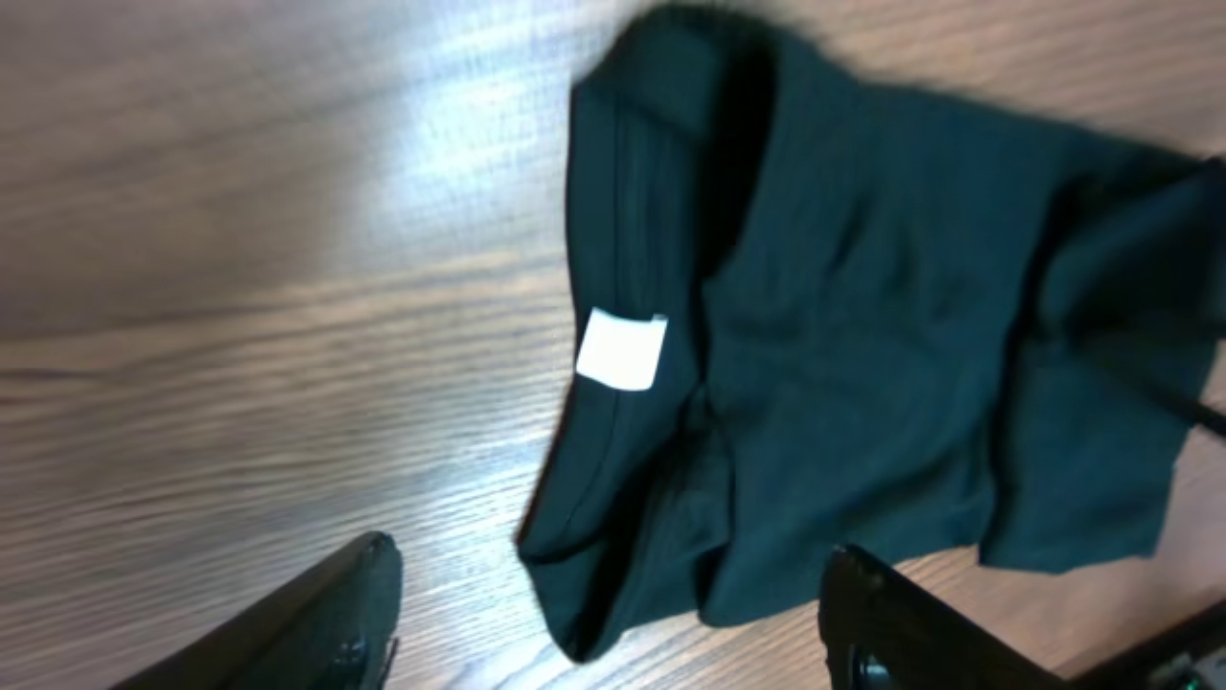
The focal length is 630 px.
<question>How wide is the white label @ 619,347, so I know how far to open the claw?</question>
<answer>About 2.9 cm.</answer>
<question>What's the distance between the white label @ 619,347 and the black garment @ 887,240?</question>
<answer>About 12.8 cm.</answer>
